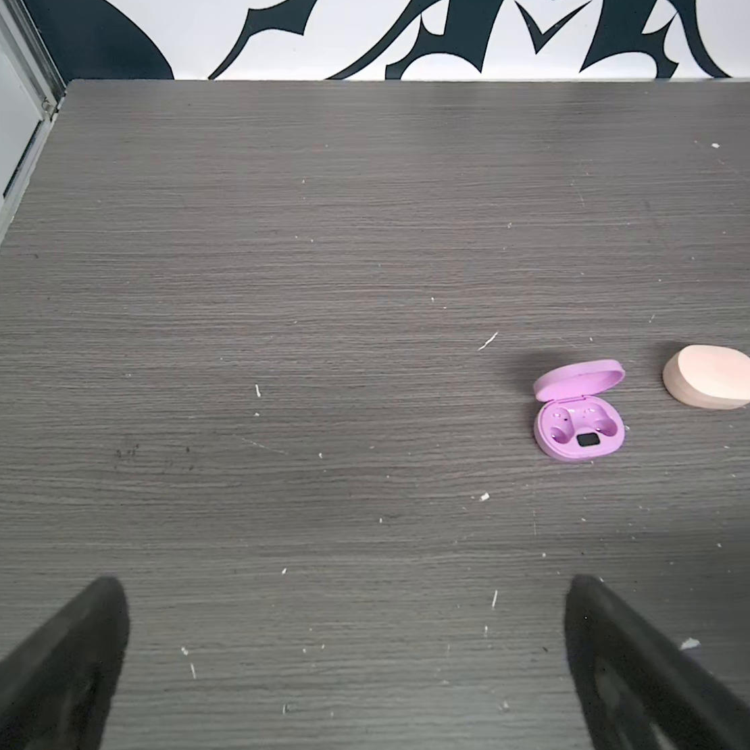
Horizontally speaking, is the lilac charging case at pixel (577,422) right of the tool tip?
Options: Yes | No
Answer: Yes
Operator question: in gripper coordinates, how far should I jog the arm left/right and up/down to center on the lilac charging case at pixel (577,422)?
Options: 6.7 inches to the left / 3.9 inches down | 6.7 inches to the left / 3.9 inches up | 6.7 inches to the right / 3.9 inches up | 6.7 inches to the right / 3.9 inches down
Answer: 6.7 inches to the right / 3.9 inches down
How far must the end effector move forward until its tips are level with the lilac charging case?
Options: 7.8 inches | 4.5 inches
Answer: 7.8 inches
